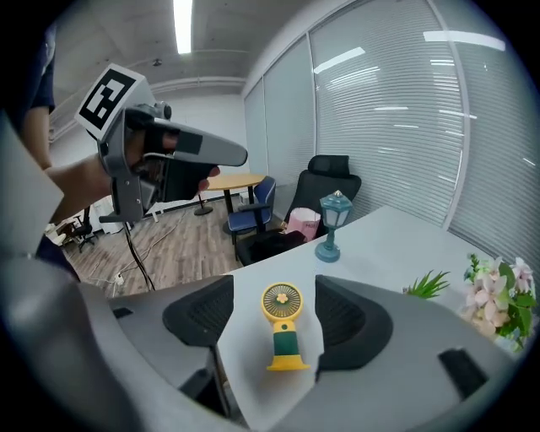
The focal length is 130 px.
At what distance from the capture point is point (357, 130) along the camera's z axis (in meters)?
0.709

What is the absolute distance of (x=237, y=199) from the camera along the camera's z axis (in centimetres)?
299.7

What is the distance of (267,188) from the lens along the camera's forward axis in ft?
3.869

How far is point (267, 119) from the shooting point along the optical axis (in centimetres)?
174.3

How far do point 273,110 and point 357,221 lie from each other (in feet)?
6.039

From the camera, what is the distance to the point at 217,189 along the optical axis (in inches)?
49.37

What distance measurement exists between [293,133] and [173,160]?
1.538 metres

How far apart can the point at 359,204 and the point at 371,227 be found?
0.494 metres

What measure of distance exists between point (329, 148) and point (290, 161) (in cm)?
61.8

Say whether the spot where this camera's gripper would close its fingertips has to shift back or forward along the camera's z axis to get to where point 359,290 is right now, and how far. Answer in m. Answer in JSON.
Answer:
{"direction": "back", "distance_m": 0.052}

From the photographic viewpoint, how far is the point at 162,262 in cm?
121.0

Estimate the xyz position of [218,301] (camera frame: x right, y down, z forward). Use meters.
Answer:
(-0.035, 0.056, 0.069)

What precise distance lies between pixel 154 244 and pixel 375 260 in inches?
97.10

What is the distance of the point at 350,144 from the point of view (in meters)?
0.796

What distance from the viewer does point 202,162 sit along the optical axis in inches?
4.33

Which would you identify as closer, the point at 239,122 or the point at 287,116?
the point at 287,116

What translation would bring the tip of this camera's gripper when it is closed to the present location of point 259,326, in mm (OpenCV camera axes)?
(-17, 153, 81)

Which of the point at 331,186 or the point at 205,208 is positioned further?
the point at 205,208

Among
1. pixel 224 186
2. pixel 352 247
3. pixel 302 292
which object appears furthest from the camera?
pixel 224 186

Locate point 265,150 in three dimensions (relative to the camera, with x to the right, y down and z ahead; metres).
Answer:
(-0.126, -1.088, 2.054)

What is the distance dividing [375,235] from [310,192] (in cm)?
65.0

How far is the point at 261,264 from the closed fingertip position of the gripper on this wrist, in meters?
0.243

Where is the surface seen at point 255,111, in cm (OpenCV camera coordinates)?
(-33.0, -193.2, 202.3)

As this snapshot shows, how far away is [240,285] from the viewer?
0.891 feet

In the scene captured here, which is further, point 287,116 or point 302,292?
point 287,116

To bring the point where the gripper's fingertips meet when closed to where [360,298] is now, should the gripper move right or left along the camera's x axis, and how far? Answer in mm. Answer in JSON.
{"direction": "right", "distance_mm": 50}

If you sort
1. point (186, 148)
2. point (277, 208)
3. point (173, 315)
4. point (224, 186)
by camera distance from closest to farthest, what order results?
point (173, 315) → point (186, 148) → point (224, 186) → point (277, 208)
